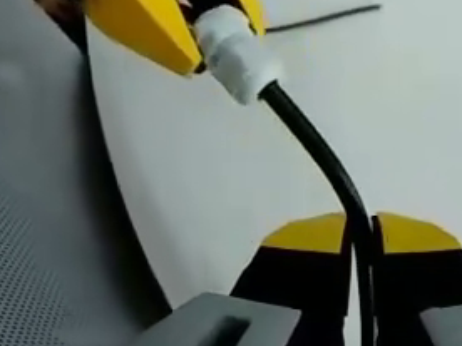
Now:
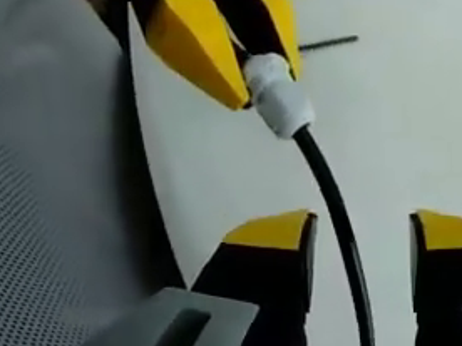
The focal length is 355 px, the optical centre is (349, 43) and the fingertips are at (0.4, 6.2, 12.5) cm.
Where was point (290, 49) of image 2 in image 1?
[248, 3]
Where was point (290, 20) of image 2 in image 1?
out of view
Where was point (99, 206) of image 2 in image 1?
[72, 222]
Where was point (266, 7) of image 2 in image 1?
out of view
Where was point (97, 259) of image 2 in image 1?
[75, 277]
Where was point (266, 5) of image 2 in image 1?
out of view
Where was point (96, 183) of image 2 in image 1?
[66, 199]
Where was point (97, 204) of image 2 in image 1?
[70, 220]
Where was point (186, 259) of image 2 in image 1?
[166, 268]
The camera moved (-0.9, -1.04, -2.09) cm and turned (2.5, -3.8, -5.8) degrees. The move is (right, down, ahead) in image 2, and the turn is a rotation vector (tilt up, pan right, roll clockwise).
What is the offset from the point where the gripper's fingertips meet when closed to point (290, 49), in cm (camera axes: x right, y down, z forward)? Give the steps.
Same point in image 1: (248, 3)
Lens distortion: too large to triangulate
Depth by eye ≈ 14.3 cm
Right of the camera = (x - centre x) × depth / focal length = (290 - 349) × 14.3 / 355 = -2.4 cm
Down from the camera = (y - centre y) × depth / focal length = (49 - 43) × 14.3 / 355 = 0.2 cm
From the fingertips = (right, down, depth) - fingertips = (-2.4, 0.2, 14.3) - (0.4, 6.2, 12.5) = (-2.8, -6.0, 1.8) cm
Between the fingers? no
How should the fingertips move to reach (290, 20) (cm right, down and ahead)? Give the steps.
Same point in image 1: out of view, so can't triangulate
Depth by eye ≈ 15.1 cm
Right of the camera = (x - centre x) × depth / focal length = (290 - 349) × 15.1 / 355 = -2.5 cm
Down from the camera = (y - centre y) × depth / focal length = (20 - 43) × 15.1 / 355 = -1.0 cm
From the fingertips = (right, down, depth) - fingertips = (-2.5, -1.0, 15.1) - (0.4, 6.2, 12.5) = (-2.9, -7.2, 2.6) cm
Between the fingers? no
